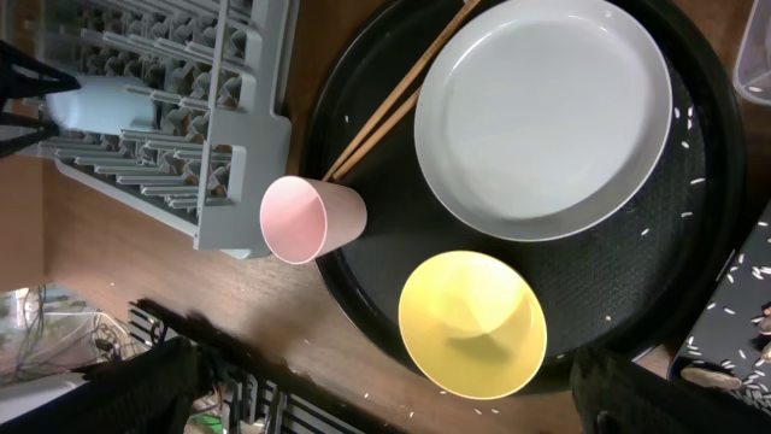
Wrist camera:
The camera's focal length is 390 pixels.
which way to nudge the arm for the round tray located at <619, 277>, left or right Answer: Easy: right.
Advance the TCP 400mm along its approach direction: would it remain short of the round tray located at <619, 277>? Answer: no
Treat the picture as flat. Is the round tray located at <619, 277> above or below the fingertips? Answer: The round tray located at <619, 277> appears above the fingertips in the picture.
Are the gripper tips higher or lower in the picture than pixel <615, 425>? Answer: The gripper tips are higher in the picture.
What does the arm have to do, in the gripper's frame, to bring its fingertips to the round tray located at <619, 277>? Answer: The gripper should go 180mm to the right, 95mm down and 179mm forward.
